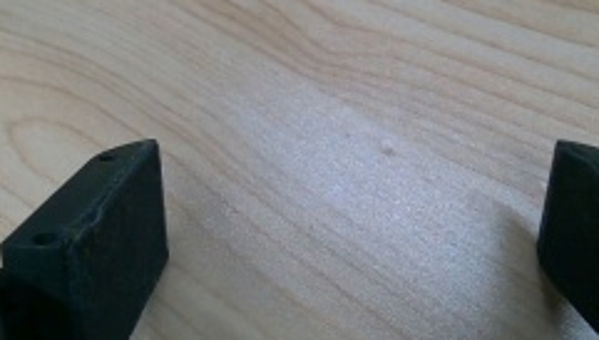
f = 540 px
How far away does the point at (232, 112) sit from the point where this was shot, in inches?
Approximately 4.6 in.

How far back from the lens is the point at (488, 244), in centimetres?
It's roughly 10.3 cm from the lens.

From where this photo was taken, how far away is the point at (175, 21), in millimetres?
That's 130 mm.

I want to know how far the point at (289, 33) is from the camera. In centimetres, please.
About 12.8 cm.

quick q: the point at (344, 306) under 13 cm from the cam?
Yes.

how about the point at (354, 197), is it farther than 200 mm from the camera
No.

